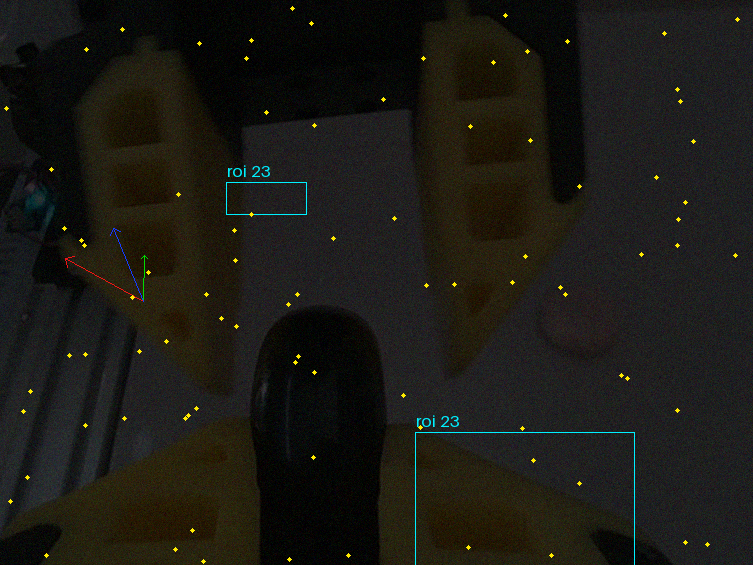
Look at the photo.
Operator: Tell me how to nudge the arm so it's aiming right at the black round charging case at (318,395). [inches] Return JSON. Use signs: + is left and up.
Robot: {"left_in": 0.0, "up_in": 0.6}
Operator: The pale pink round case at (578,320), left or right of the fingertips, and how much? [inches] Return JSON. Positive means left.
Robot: {"left_in": -6.5}
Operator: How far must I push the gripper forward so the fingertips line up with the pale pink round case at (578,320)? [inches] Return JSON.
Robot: {"value_in": 10.5}
